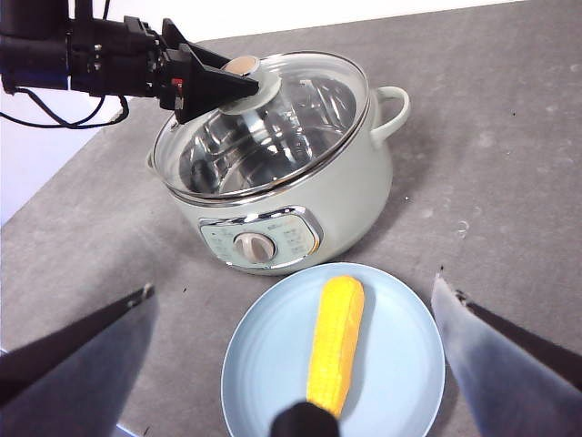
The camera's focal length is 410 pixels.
- tool tip to the yellow corn at [336, 341]: 235 mm
- tool tip to the light-blue plate at [400, 365]: 256 mm
- tool tip to the sage-green steamer at [364, 191]: 283 mm
